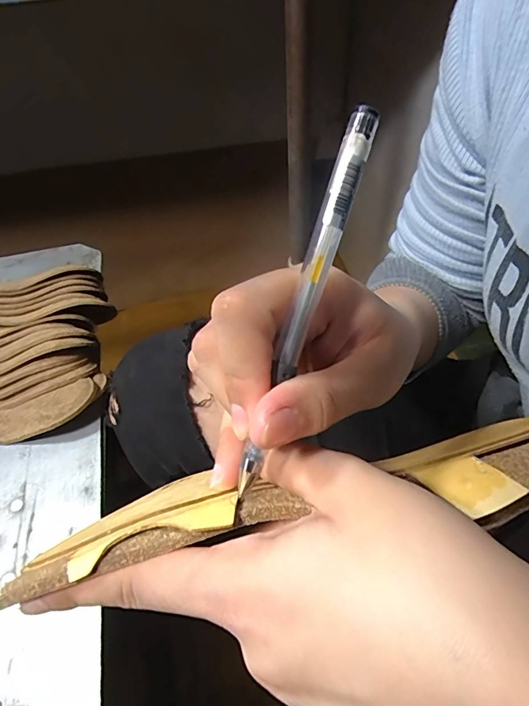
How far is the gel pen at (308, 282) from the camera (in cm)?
13.8
